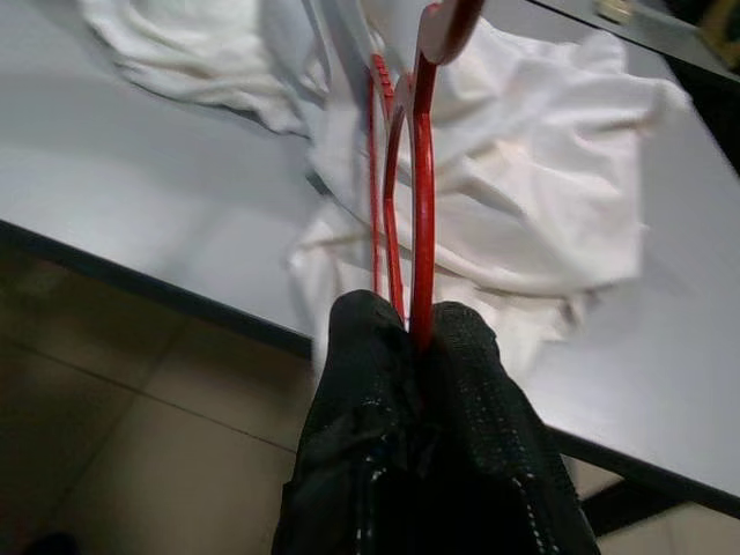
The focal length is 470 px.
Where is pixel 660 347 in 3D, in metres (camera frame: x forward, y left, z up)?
(0.249, -0.158, -0.038)

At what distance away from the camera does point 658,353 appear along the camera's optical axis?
0.803 feet

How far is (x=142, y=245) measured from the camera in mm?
202

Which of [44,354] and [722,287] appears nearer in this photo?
[722,287]

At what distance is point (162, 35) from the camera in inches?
11.26

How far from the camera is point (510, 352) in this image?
0.681 feet

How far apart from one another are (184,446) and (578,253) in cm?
76.9

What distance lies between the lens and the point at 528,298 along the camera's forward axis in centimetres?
23.0

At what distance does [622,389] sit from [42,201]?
280 millimetres

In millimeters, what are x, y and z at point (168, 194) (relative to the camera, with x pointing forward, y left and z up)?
(225, 96, 39)

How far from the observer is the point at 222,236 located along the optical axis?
21.6 centimetres

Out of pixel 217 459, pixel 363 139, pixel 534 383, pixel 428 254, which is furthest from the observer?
pixel 217 459

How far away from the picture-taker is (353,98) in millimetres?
247

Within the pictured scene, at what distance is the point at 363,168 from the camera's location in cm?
23.7

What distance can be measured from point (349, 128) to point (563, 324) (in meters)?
0.147

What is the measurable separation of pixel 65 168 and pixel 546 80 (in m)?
0.251

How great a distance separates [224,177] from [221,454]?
68.8 centimetres

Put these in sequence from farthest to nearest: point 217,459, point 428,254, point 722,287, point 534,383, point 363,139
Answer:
1. point 217,459
2. point 722,287
3. point 363,139
4. point 534,383
5. point 428,254

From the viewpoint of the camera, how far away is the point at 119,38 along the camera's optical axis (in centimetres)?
28.3

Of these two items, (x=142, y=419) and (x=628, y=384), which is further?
(x=142, y=419)

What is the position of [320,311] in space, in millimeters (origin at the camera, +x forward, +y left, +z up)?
(187, 19, -14)

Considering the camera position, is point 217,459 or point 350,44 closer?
point 350,44

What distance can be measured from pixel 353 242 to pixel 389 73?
88mm
